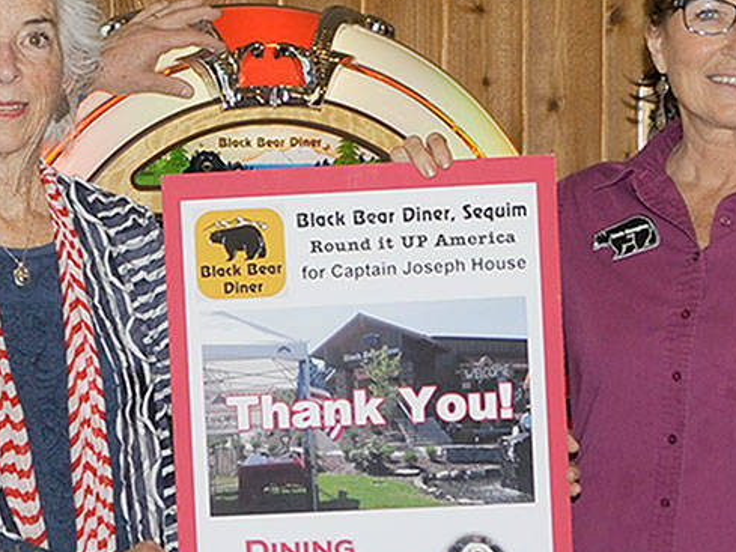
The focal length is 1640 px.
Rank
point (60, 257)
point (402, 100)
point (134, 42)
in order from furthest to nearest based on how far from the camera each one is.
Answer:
1. point (402, 100)
2. point (134, 42)
3. point (60, 257)

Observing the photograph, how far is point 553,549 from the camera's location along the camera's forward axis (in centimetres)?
175

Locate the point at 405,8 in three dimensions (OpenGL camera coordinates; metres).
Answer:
(0.06, 0.43, -2.74)

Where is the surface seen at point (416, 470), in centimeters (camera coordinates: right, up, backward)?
(5, -21, -176)

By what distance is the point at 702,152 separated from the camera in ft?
6.14

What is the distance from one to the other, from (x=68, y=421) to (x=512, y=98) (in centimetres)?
136

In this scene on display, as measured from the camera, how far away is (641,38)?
2.85m

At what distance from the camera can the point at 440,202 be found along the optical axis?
176cm

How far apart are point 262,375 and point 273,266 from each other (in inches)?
4.5

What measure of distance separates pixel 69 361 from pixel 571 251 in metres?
0.59

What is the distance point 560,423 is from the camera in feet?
5.76

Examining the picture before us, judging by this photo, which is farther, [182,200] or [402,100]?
[402,100]

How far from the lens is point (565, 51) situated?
111 inches

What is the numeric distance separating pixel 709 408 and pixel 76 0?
79 cm

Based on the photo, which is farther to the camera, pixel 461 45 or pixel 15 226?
pixel 461 45

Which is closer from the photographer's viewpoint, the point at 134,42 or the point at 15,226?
the point at 15,226

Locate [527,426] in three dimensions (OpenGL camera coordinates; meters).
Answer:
(0.17, -0.16, -1.76)

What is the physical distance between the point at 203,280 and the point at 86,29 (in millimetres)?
308

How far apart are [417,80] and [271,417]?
0.89 metres

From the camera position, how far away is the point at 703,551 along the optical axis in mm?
1756

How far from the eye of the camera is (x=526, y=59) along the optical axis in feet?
9.22

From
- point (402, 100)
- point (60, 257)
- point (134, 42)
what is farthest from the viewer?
point (402, 100)

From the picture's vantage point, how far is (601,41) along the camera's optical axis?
283 centimetres
